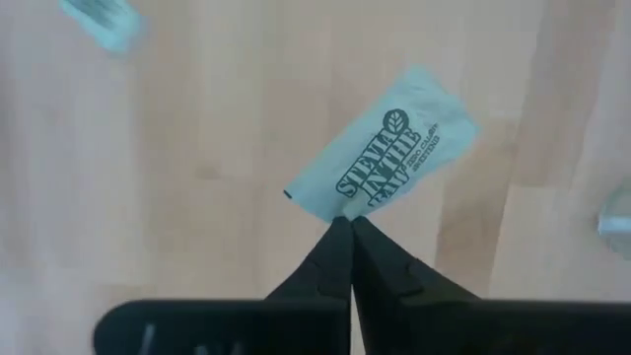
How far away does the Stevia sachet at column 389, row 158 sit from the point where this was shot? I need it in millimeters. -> The depth is 109mm.
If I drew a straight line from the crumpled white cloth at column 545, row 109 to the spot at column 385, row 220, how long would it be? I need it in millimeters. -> I don't see the crumpled white cloth anywhere in the frame.
